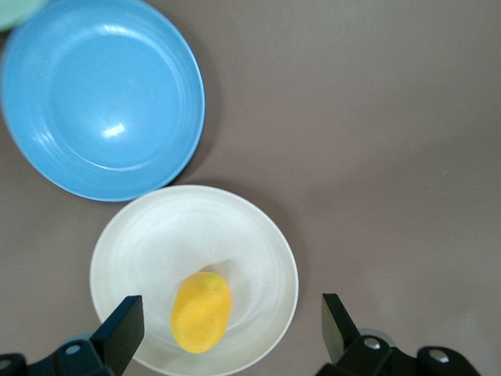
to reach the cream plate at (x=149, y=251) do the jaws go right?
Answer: no
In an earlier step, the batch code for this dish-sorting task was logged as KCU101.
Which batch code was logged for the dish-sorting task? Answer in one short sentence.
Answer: The batch code logged was KCU101.
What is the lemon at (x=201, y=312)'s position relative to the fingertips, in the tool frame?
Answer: 3.6 cm left / 7.0 cm down / 11.4 cm forward
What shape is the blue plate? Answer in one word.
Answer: Round
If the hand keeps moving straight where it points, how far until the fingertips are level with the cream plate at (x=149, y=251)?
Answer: 16.9 cm
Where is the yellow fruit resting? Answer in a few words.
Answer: In the white dish
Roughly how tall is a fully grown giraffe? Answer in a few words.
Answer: About 5 metres
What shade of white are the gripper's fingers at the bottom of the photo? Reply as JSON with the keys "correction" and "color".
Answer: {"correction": "The gripper's fingers are not white.", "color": "black"}
